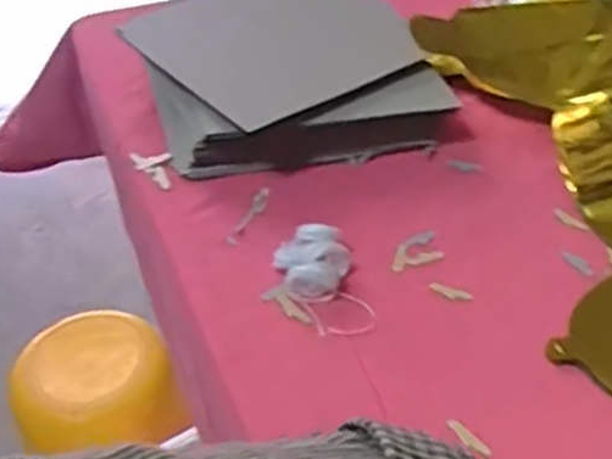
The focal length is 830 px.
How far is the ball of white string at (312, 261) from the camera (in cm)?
53.1
